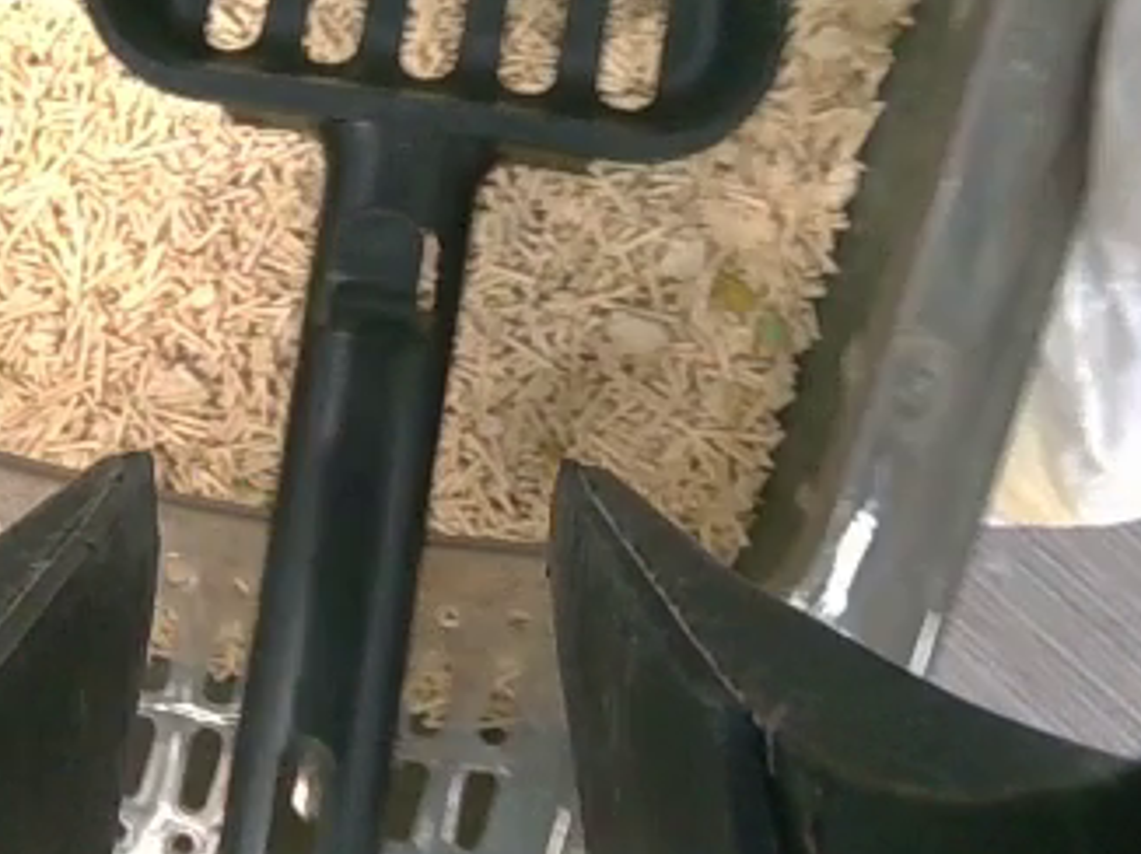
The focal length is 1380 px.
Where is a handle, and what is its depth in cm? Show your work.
Position in the image: (323, 694)
Edges: (276, 522), (421, 545)
Apparent size = √((421 - 276)² + (545 - 522)²) = 147 px
Physical size ≈ 2.0 cm
Distance = focal length × physical size / apparent size = 1380 × 2.0 / 147 = 18.8 cm
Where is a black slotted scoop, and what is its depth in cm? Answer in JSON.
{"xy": [414, 138], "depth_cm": 19.2}
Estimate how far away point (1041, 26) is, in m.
0.167
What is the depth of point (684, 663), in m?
0.090
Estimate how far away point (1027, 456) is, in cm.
22.4
